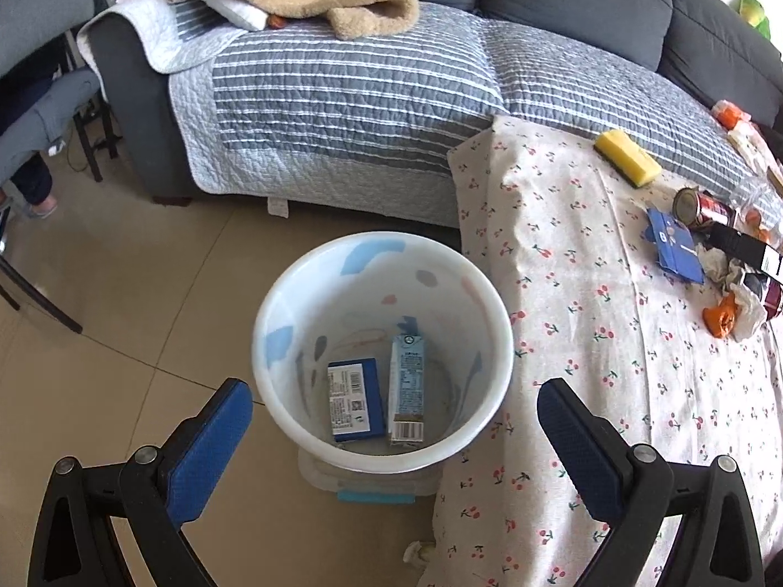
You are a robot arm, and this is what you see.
With the white bin near (274, 309) as reference, answer right or left: where is the pale blue carton near (407, 386) in the image? right
the spot where the dark blue box near (351, 398) is: what camera-relative move (left/right, up/down, forward/back) gets the pale blue carton near (407, 386) there? Give it in cm. Positive means right and up and forward. -6, -2, +2
Using the white bin near (274, 309) as the baseline, is the dark blue box near (351, 398) closer to the camera or farther from it? farther
Please say whether the pale blue carton near (407, 386) is too wide for gripper fingers that open to 2.4 cm. Reply YES or NO. YES.
